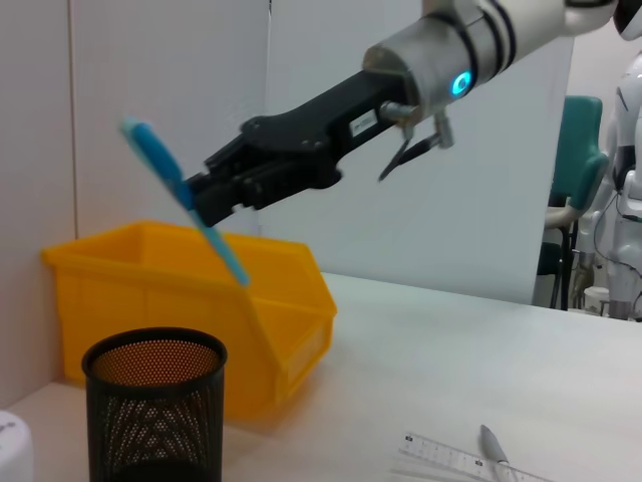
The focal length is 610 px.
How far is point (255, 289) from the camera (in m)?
0.593
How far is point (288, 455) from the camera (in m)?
0.453
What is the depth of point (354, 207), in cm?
88.6
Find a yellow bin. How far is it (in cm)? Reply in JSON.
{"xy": [141, 275], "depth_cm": 47.7}
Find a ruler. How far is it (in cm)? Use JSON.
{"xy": [419, 451], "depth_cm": 46.9}
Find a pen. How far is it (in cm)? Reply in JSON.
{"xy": [492, 447], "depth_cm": 46.3}
